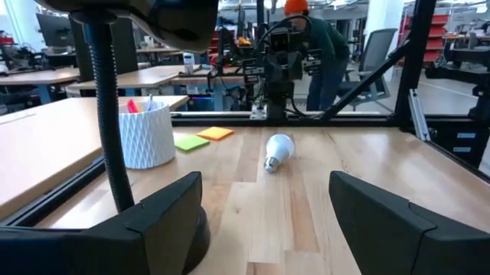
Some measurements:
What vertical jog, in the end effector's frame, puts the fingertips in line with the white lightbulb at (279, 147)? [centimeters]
Down by 13.2 cm
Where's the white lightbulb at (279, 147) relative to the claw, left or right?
Right
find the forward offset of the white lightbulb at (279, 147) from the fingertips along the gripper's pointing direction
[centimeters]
37.1 cm
